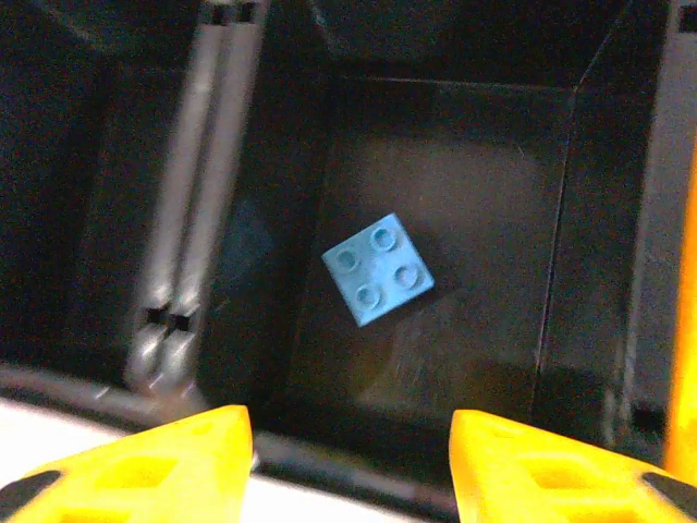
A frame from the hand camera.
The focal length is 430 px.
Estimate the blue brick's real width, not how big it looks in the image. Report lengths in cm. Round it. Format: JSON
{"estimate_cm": 3}
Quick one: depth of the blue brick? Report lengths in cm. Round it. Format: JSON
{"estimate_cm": 16}
